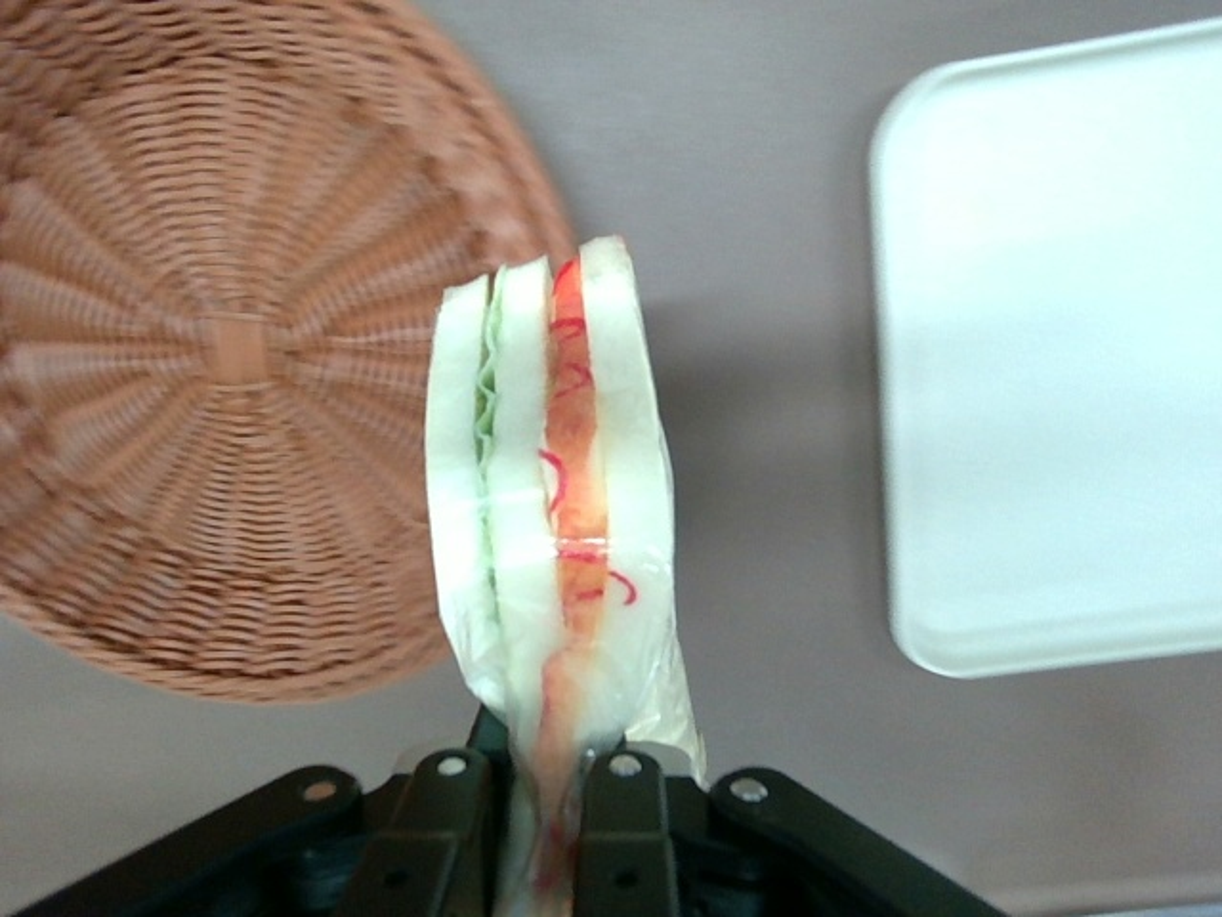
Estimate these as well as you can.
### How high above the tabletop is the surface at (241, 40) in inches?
It's 0.9 in up.

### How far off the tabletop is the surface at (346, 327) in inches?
It's 0.6 in up.

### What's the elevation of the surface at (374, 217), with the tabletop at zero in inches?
It's 0.6 in up.

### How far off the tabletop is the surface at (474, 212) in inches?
It's 0.9 in up.

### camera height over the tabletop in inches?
It's 12.6 in up.

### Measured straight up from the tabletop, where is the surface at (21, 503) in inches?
Its height is 1.2 in.

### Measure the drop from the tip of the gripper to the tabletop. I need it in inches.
The drop is 7.1 in.

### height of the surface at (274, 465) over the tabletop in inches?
Its height is 0.6 in.

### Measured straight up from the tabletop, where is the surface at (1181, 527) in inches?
It's 0.0 in up.

